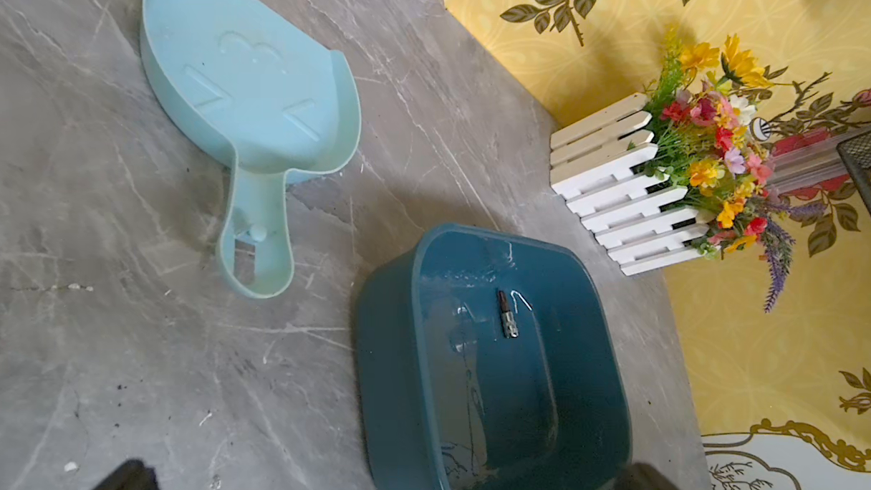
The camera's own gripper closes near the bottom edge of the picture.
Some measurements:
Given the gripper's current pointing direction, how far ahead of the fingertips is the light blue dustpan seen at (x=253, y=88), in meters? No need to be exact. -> 0.24 m.
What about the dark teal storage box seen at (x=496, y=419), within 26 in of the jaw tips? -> Yep.
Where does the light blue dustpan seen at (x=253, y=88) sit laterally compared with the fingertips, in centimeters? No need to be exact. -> Left 8 cm.
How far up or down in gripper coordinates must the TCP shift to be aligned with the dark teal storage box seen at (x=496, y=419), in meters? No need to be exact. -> Down 0.21 m.
